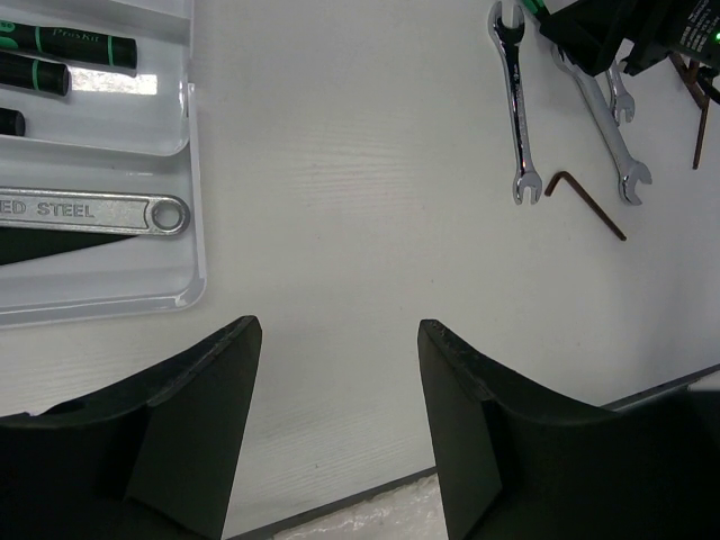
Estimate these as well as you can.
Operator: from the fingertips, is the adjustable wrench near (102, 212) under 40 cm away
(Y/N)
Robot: Y.
